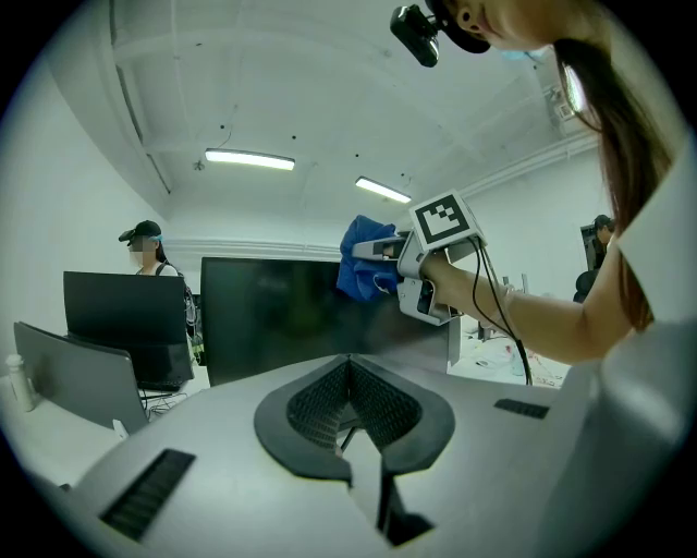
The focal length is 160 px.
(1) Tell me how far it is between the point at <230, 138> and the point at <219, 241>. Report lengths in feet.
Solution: 5.7
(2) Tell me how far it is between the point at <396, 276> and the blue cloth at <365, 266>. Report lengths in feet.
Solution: 0.2
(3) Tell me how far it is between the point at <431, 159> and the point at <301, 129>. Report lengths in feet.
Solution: 7.5
